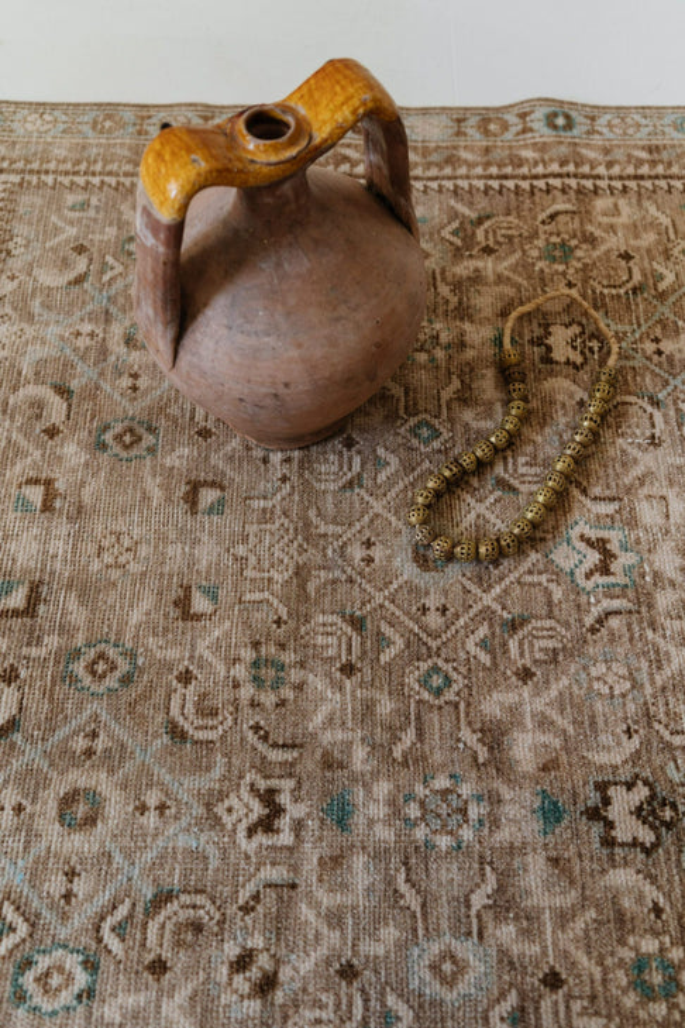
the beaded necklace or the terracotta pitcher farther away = beaded necklace
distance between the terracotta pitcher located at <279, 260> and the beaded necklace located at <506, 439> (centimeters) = 30.4
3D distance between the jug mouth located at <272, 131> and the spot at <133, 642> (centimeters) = 44.4
